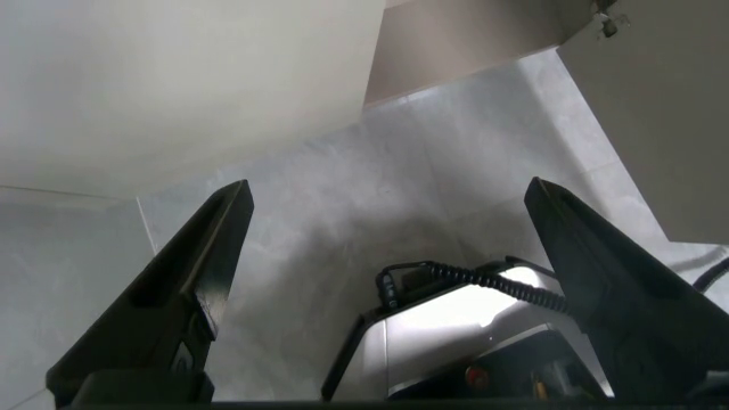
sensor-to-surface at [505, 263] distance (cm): 51.3
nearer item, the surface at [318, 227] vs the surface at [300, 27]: surface at [300, 27]
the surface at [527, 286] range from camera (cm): 48.2
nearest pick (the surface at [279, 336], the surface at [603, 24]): surface at [603, 24]
